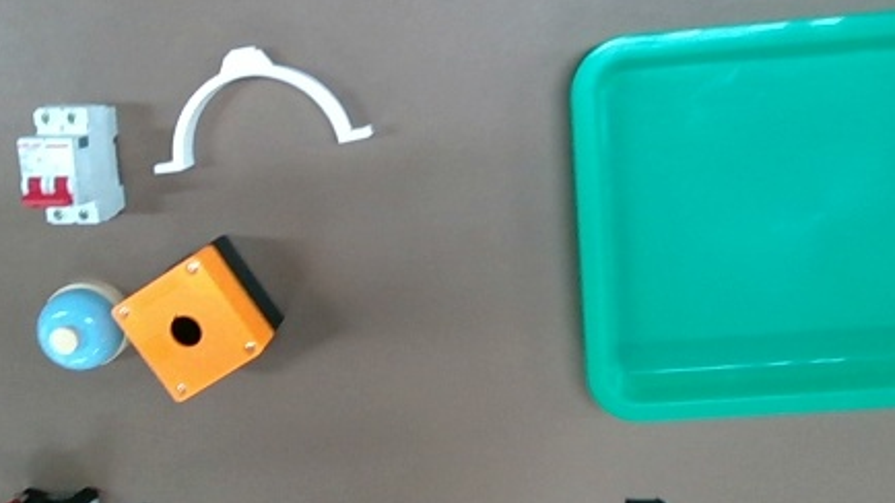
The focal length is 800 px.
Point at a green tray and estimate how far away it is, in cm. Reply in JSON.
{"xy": [603, 246], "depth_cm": 52.9}
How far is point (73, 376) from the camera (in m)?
0.604
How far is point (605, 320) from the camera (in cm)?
54.1
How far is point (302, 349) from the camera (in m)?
0.588
